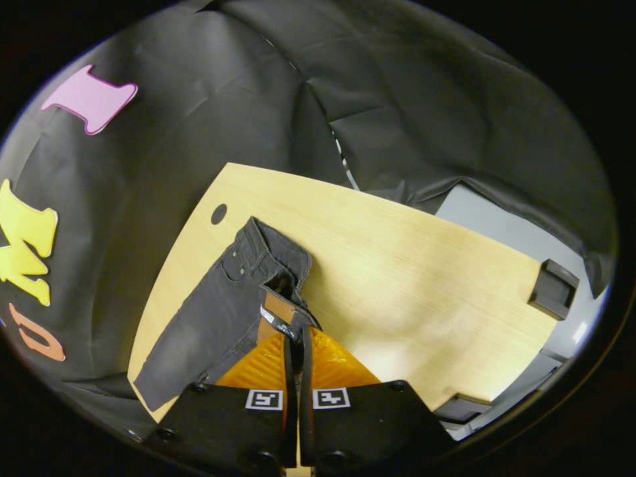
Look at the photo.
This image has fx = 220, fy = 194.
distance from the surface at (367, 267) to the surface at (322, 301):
7 centimetres
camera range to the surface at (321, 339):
12 centimetres
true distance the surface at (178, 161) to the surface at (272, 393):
54 centimetres
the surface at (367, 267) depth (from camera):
22 centimetres
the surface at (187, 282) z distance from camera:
35 centimetres
